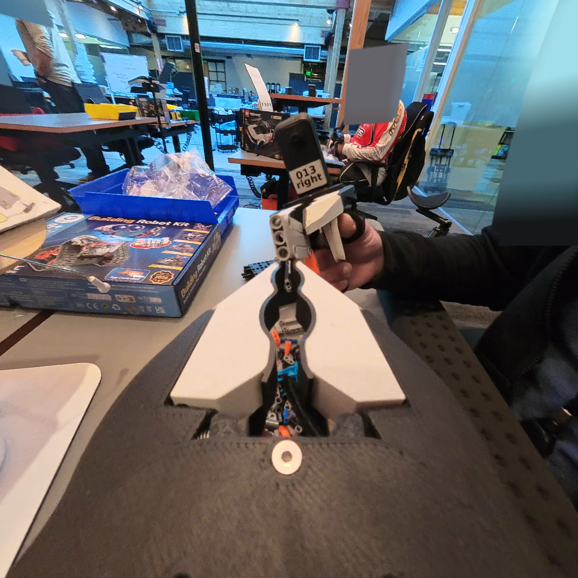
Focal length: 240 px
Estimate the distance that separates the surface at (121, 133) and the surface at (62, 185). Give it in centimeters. Approximately 83.4 centimeters.
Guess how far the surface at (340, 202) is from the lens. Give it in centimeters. Approximately 20.5 centimeters.
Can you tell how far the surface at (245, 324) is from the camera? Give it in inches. Approximately 3.5 inches.
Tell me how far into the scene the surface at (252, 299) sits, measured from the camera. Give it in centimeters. Approximately 10.1 centimeters.
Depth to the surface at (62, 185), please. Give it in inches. Approximately 93.5 inches.
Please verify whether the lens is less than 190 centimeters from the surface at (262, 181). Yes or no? No.
